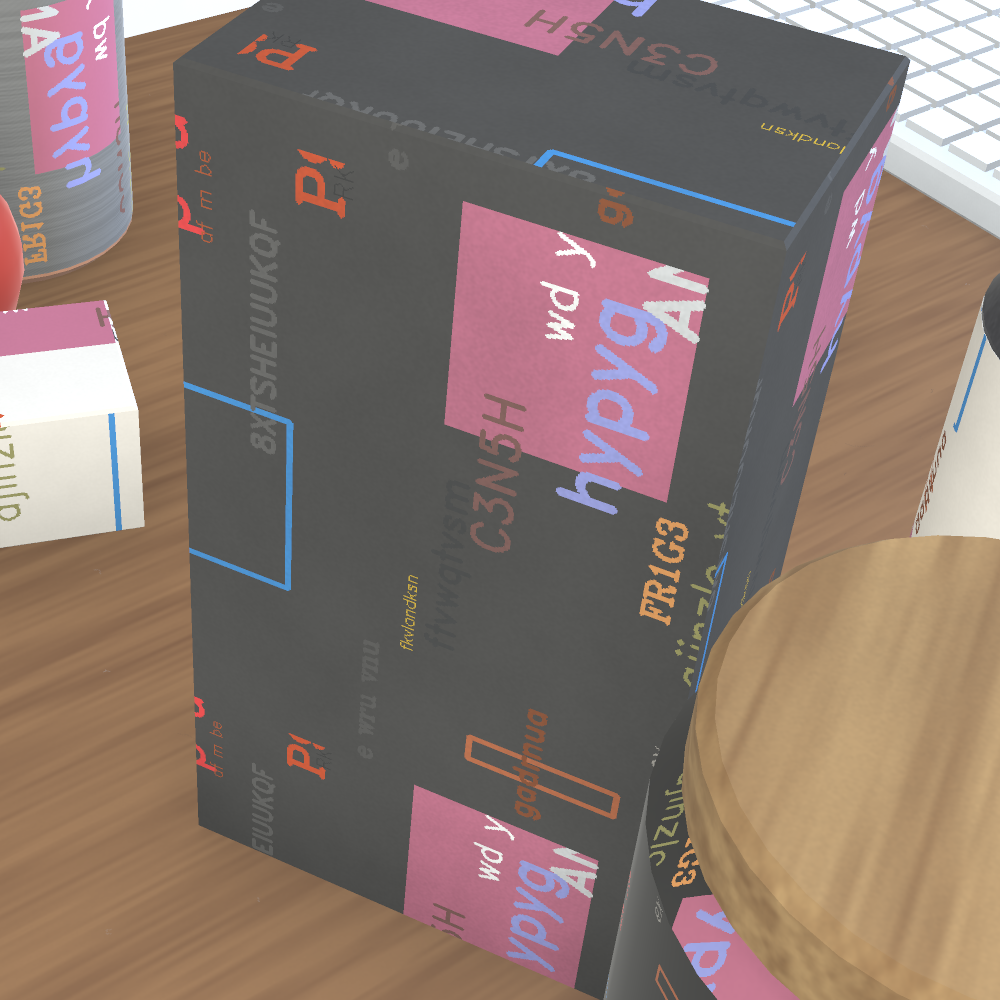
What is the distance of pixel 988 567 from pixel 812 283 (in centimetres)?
5.5

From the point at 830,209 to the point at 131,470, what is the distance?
0.726 feet

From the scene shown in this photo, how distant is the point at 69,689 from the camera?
0.405m

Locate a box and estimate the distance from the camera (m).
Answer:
(496, 420), 0.279 m

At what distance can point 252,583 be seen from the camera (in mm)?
326

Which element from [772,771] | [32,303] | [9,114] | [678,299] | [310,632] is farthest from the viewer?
[32,303]

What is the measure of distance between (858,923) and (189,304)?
0.504ft

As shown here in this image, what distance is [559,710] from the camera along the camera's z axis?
311 mm

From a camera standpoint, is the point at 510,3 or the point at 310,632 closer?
the point at 510,3

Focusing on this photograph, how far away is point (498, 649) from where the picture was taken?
0.309 m

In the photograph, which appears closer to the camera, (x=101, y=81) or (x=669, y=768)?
(x=669, y=768)

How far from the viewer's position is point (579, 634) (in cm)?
29.8

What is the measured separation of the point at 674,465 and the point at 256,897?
0.149m

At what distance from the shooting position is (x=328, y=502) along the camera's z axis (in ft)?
1.003

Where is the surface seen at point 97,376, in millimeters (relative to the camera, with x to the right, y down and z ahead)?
(-95, -29, 431)

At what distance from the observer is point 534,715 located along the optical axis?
0.314 metres

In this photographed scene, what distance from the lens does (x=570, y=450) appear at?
0.907 feet

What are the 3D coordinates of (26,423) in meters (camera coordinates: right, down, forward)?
(-0.109, -0.018, 0.416)
